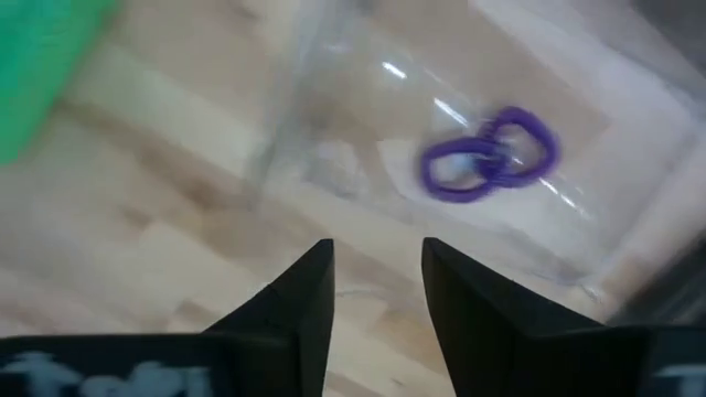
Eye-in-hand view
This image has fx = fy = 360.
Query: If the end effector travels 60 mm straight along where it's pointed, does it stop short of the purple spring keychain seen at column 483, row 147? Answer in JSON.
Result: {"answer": true}
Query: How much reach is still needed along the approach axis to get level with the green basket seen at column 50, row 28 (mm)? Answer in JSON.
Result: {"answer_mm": 68}
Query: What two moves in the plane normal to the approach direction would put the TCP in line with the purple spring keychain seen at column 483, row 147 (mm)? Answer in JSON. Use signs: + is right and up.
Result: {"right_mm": 68, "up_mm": 8}
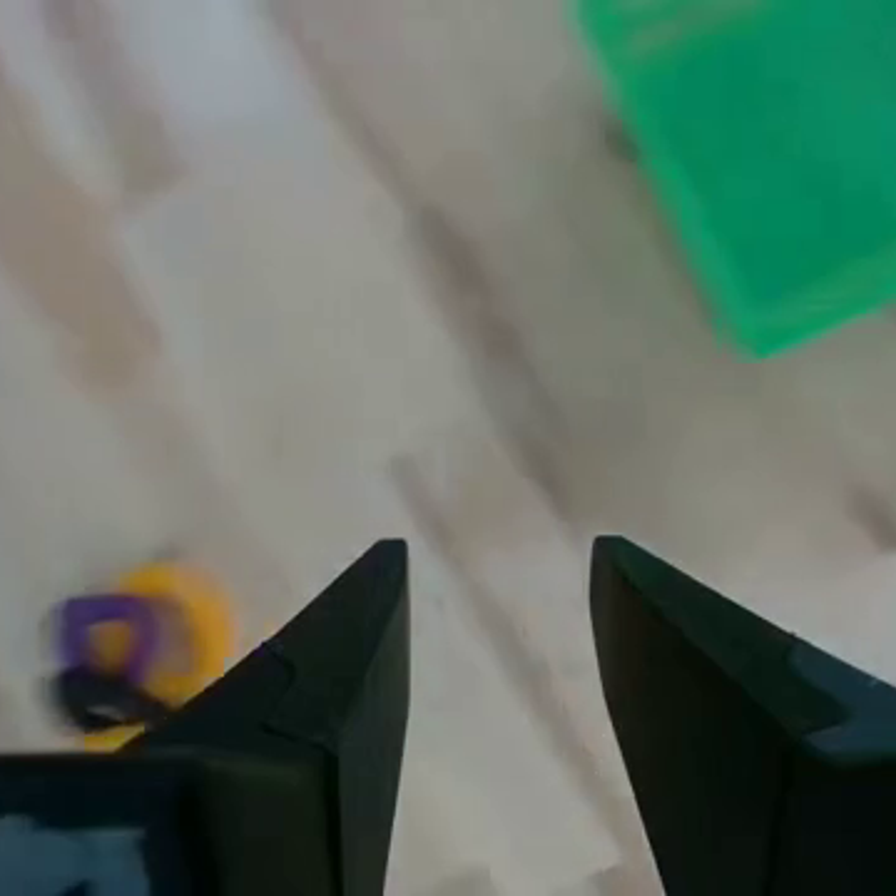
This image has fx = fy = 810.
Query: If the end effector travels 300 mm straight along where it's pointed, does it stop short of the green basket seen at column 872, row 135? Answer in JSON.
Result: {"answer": false}
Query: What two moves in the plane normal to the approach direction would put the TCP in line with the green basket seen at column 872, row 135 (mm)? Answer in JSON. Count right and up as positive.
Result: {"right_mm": 120, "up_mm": 58}
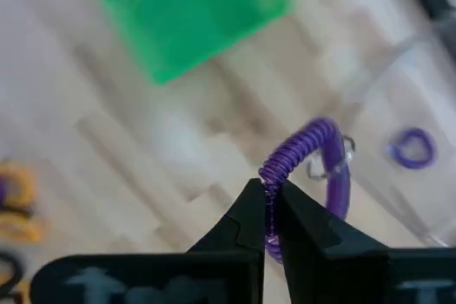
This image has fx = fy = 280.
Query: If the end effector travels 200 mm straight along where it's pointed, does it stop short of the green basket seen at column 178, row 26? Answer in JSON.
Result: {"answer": true}
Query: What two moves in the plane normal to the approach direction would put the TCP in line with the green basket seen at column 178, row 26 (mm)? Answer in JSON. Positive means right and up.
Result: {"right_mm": -89, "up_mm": 70}
